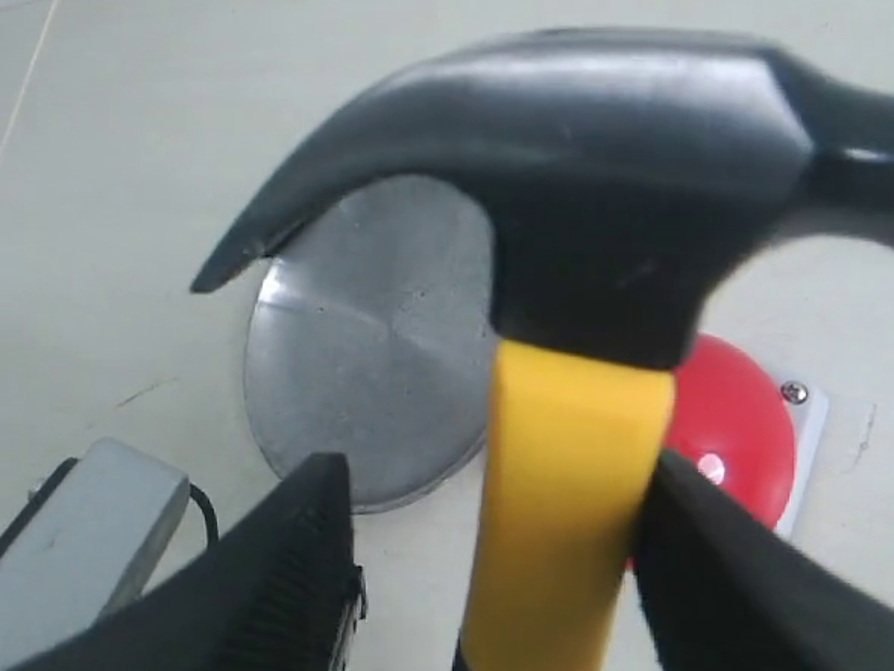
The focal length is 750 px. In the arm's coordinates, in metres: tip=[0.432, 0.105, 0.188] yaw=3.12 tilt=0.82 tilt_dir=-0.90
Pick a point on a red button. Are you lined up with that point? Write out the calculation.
Red button: at (736, 419)
Spot straight below the gripper: (757, 500)
Gap right in the image: about -0.004 m
Gap up in the image: about 0.026 m
Image right, in the arm's axes = (cos(yaw), sin(yaw)) = (cos(3.12), sin(3.12)) = (-1.000, 0.022)
Image up, in the arm's axes = (-sin(yaw), cos(yaw)) = (-0.022, -1.000)
Move = gap right * image right + gap up * image up = -0.004 * (-1.000, 0.022) + 0.026 * (-0.022, -1.000) = (0.003, -0.026) m
Goal = tip + move = (0.432, 0.105) + (0.003, -0.026) = (0.435, 0.079) m
Distance to move = sqrt(0.003^2 + (-0.026)^2) = 0.026 m
Lined up (within 0.02 m)? 0.026 >= 0.02, so no
